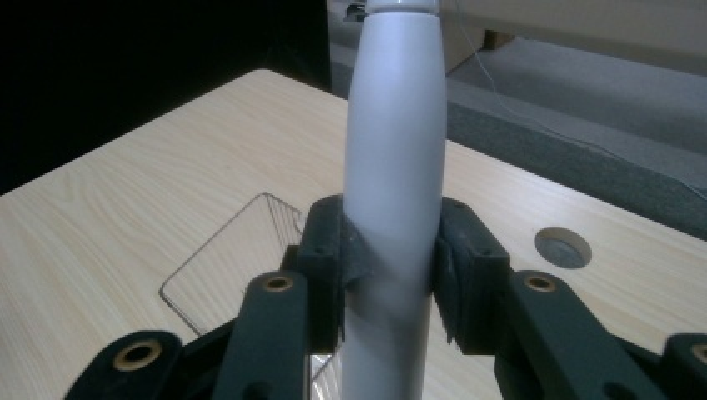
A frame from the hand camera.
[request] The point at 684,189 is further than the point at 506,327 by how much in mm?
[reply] 1099 mm
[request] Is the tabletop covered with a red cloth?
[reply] No, the tabletop is bare, with a light wood-grain surface.
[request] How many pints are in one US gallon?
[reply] Eight pints
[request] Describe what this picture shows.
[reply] A black robotic gripper holds a smooth, pale grey cylindrical object upright above a light wood-grain table with a wire basket or rack on it.
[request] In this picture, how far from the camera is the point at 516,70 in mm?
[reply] 1742 mm
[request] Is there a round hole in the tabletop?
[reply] Yes, on the right side.
